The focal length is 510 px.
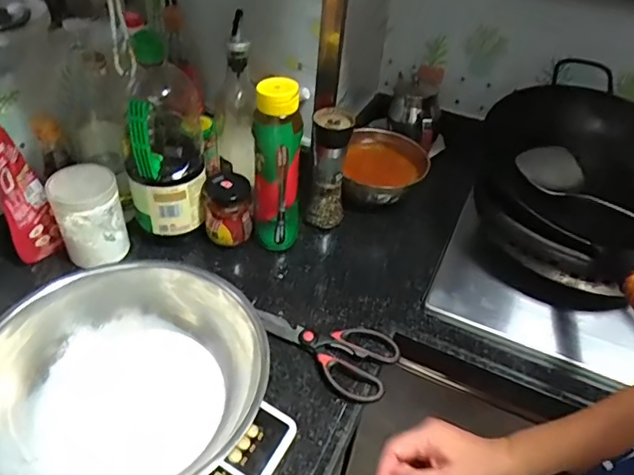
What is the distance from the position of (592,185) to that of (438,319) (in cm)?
37.9

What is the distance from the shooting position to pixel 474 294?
0.716 metres

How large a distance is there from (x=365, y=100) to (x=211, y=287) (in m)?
0.697

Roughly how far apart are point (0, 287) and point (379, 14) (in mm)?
760

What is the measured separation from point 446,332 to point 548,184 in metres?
0.302

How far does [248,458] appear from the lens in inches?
20.25

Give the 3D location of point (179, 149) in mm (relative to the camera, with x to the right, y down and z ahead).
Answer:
(-187, -120, 693)

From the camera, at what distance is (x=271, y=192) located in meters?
0.698

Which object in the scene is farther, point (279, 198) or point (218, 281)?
point (279, 198)

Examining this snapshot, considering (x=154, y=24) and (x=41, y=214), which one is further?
(x=154, y=24)

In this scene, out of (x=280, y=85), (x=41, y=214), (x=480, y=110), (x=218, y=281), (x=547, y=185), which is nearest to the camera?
(x=218, y=281)

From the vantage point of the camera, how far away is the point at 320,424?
1.851 feet

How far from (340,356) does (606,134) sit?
20.97 inches

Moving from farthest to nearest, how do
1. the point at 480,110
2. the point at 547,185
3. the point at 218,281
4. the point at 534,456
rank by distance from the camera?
the point at 480,110 → the point at 547,185 → the point at 218,281 → the point at 534,456

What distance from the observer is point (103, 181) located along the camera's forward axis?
685 millimetres

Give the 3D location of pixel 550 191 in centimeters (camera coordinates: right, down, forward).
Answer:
(35.7, -7.0, 78.2)

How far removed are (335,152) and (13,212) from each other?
43.3 centimetres

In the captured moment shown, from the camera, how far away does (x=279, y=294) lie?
0.704 meters

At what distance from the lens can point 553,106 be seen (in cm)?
75.8

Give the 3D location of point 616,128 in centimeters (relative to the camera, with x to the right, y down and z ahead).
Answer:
(45.4, -16.6, 77.3)

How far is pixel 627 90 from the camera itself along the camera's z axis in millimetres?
913

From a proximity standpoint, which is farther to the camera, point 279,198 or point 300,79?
point 300,79

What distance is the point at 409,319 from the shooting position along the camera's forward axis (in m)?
0.688
